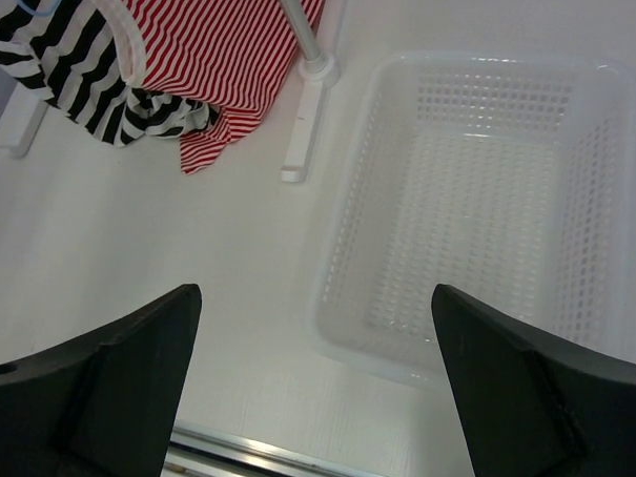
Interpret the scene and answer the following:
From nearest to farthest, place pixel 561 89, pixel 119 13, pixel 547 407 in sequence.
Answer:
pixel 547 407 → pixel 119 13 → pixel 561 89

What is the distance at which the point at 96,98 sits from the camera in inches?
23.42

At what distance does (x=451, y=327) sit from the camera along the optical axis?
0.129 m

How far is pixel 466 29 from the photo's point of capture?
57.4 cm

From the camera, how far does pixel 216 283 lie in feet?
1.791

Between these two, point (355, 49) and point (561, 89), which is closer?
point (561, 89)

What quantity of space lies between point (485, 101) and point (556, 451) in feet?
1.539

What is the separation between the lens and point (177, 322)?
0.126m

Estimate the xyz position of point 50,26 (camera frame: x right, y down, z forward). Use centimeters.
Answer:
(-33.4, -26.5, 51.1)

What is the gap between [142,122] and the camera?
0.628 m

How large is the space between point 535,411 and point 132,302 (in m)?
0.576

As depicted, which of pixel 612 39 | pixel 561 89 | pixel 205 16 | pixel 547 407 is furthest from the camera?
pixel 612 39

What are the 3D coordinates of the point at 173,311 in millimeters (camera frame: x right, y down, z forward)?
(-43, 22, 124)

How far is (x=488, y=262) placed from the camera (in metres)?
0.462

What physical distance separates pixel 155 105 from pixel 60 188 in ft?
0.745

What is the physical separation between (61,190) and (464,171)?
0.624 meters

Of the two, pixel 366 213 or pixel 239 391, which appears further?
pixel 239 391

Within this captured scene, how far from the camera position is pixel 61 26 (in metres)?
0.517

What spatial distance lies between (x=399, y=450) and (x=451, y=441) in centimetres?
5.4

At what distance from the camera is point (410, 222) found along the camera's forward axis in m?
0.501

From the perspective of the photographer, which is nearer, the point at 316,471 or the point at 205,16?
the point at 316,471

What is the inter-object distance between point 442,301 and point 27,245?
72.1 centimetres

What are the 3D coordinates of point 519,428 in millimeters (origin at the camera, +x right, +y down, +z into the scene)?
(43, 40, 86)
